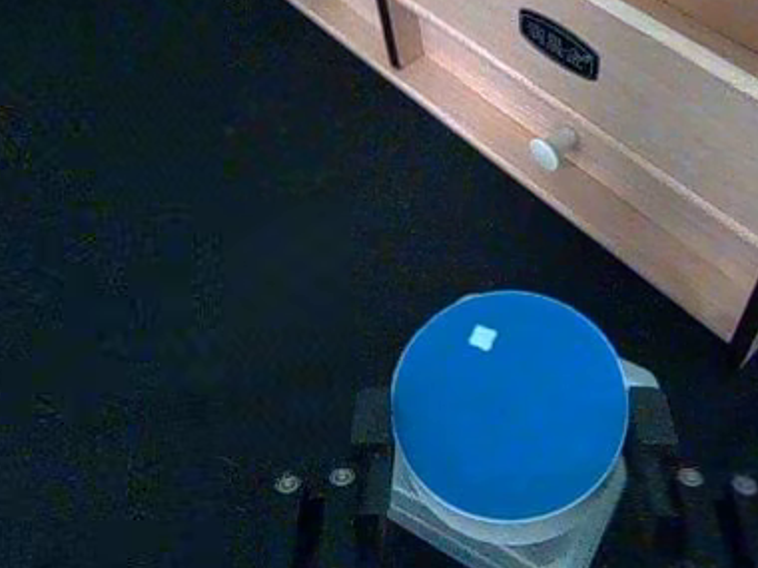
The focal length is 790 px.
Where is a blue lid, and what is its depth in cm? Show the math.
Location: (507, 393)
Opposite edges: (391, 406), (627, 406)
Apparent size = 627 - 391 = 236 px
Real size ≈ 4.5 cm
Distance = focal length · real size / apparent size = 790 · 4.5 / 236 = 15.1 cm
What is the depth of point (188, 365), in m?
0.247
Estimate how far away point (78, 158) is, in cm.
30.2
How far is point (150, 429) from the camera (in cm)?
23.5
